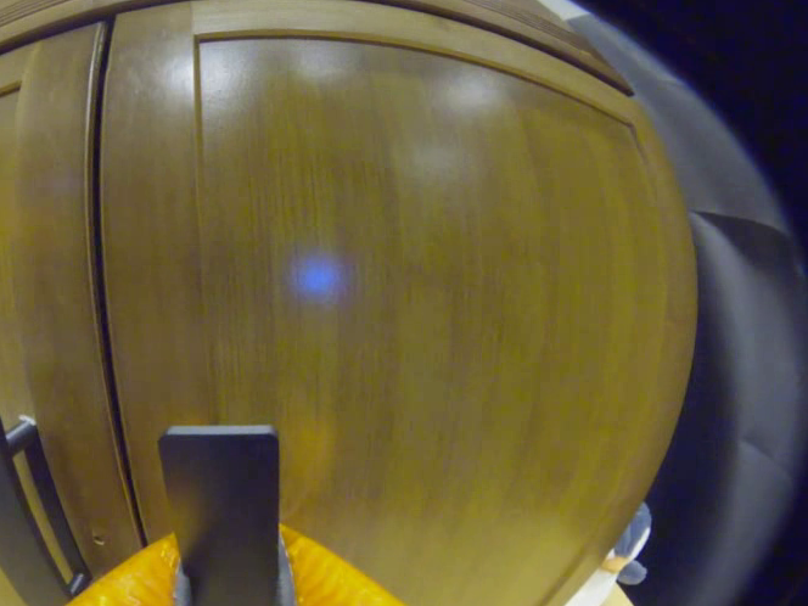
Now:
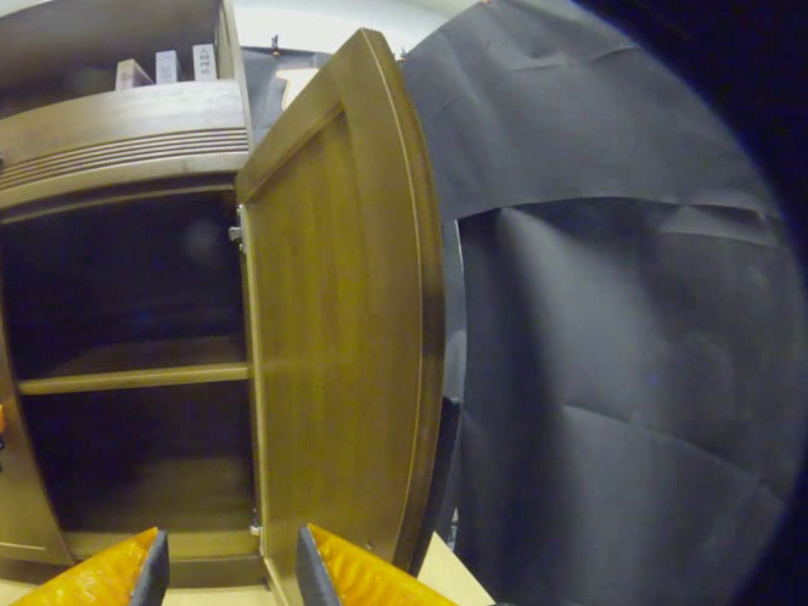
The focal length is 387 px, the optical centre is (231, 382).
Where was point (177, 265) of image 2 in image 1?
hidden
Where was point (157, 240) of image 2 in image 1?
hidden
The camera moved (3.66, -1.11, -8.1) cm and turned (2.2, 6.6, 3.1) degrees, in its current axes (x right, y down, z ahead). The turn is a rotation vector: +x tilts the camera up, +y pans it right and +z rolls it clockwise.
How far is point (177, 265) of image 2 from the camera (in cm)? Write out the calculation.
In image 1: hidden, so can't triangulate
Estimated depth ≈ 64.6 cm
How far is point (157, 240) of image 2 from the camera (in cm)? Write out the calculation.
In image 1: hidden, so can't triangulate
Estimated depth ≈ 62.9 cm
